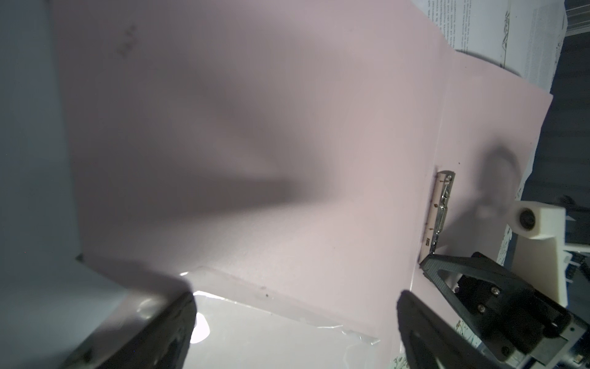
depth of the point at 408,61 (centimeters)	14.7
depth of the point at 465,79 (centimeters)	20.3
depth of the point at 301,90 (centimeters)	10.5
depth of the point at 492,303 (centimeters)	19.9
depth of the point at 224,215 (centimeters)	9.7
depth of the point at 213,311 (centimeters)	10.2
